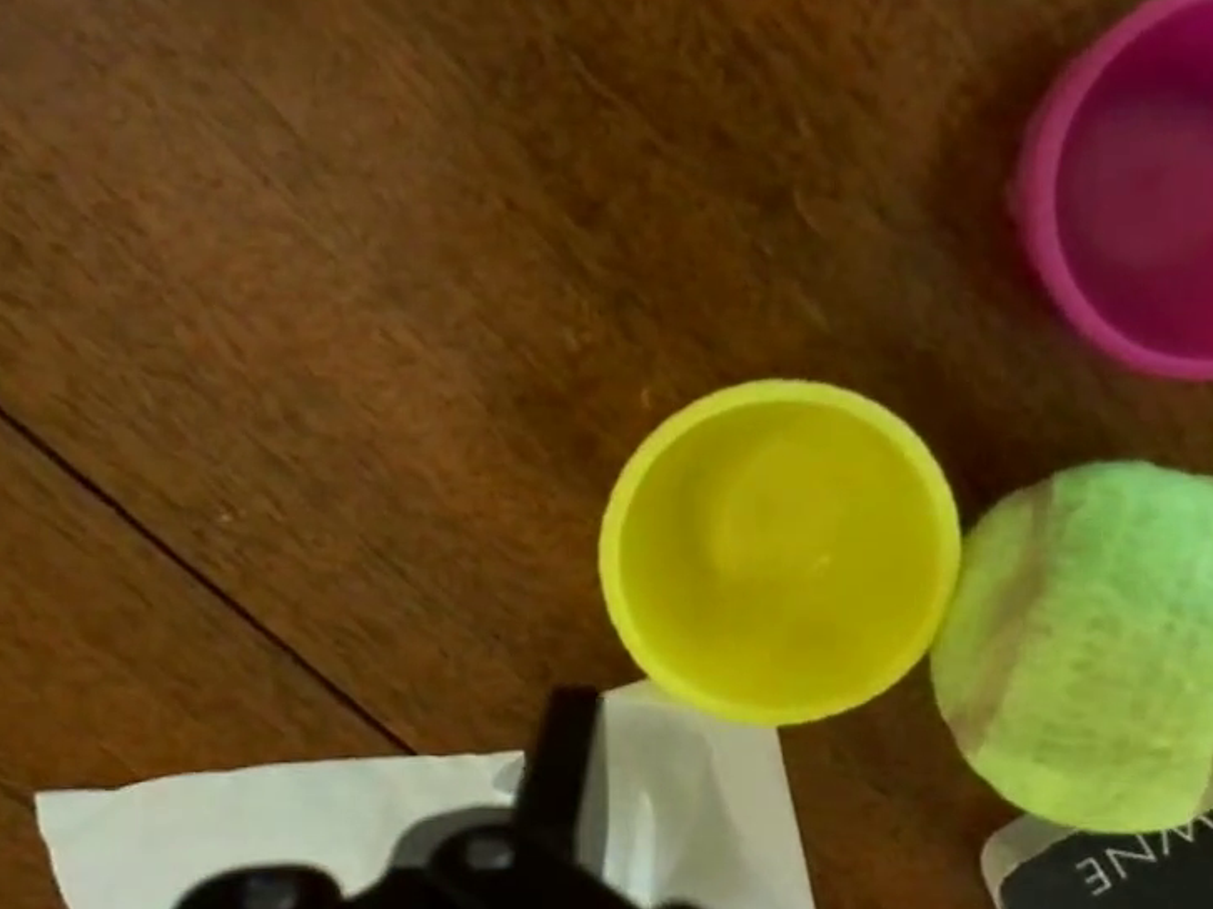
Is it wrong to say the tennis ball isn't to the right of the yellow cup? Yes
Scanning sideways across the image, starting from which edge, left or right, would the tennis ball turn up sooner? Right
